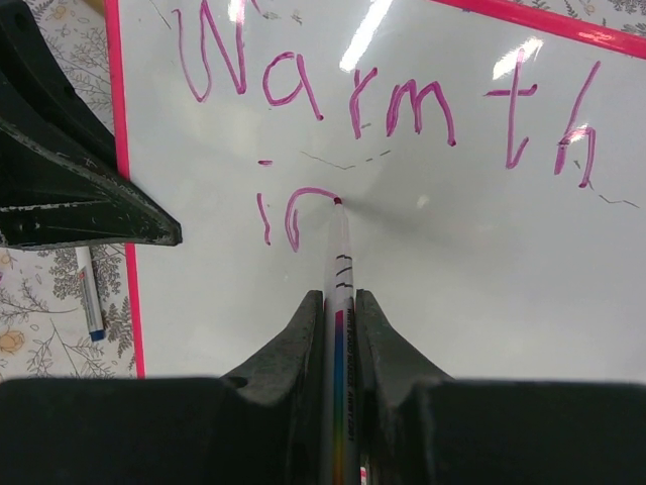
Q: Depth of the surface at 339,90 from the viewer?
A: roughly 6.8 inches
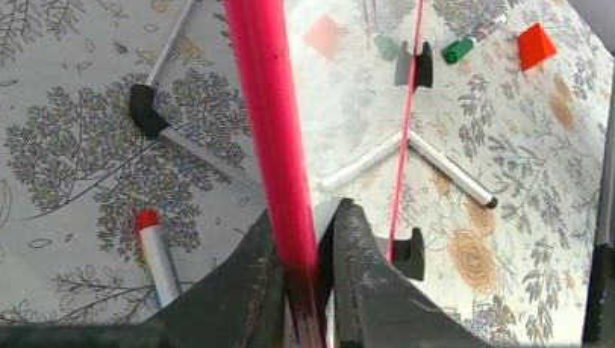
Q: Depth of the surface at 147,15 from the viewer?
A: roughly 12.9 inches
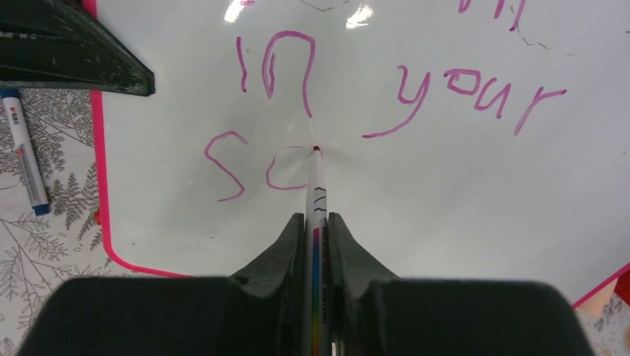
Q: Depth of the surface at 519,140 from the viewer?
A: roughly 7.7 inches
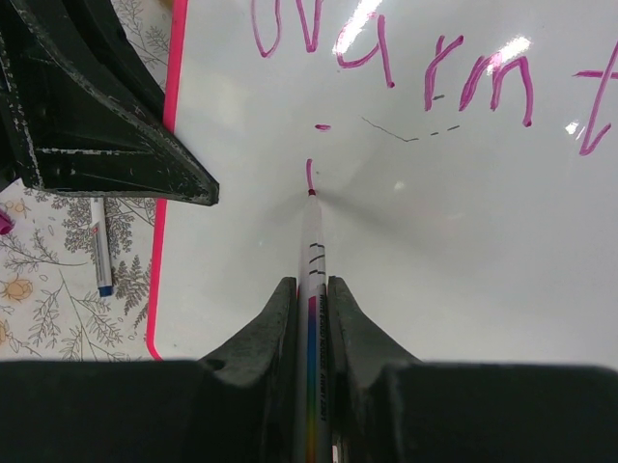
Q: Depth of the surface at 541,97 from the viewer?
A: roughly 6.1 inches
